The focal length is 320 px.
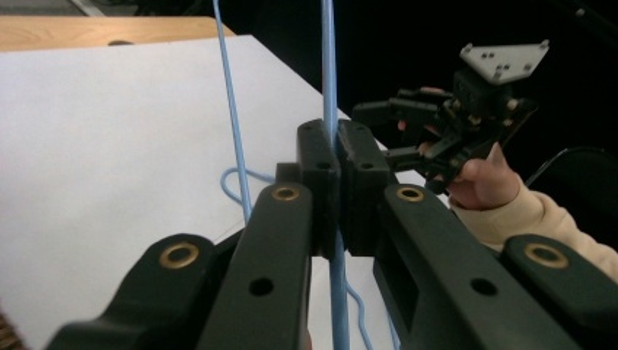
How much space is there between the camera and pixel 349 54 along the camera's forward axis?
123.2 cm

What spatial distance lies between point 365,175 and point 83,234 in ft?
0.838

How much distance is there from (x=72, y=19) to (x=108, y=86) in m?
0.177

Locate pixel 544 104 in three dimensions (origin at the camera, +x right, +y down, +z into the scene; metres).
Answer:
(0.758, -0.228, 1.010)

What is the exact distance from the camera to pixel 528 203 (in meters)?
0.336

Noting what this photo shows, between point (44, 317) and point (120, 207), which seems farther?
point (120, 207)

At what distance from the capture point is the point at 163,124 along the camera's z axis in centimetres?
36.4

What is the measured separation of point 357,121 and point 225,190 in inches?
6.29

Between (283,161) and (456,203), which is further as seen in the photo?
(283,161)

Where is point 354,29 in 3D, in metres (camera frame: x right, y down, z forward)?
(0.173, -0.546, 1.185)

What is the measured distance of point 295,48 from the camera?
4.409ft

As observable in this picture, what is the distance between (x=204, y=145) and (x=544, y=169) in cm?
118.8

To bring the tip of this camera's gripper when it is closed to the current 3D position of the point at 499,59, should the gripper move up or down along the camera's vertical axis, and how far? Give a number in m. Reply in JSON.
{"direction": "up", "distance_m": 0.094}

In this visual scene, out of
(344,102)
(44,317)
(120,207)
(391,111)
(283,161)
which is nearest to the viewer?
(44,317)

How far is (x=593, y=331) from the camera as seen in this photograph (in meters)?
0.047

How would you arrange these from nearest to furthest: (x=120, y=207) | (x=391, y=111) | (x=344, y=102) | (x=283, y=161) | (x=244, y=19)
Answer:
(x=120, y=207)
(x=391, y=111)
(x=283, y=161)
(x=344, y=102)
(x=244, y=19)

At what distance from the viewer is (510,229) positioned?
13.55 inches

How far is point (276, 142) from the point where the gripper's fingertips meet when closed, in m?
0.340

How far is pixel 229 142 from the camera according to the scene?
39.6cm

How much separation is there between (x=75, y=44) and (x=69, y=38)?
13 millimetres

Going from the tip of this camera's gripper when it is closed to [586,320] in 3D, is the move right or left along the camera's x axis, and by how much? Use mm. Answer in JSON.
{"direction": "right", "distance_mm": 38}

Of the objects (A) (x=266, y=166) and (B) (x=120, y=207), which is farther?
(A) (x=266, y=166)

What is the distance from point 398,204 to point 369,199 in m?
0.013

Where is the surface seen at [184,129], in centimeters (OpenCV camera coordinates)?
(-14.8, -5.5, 37.5)

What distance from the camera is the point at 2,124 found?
10.80 inches

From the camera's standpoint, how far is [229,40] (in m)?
0.584

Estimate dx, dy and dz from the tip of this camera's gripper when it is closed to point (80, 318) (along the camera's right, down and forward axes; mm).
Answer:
(-158, 101, 104)
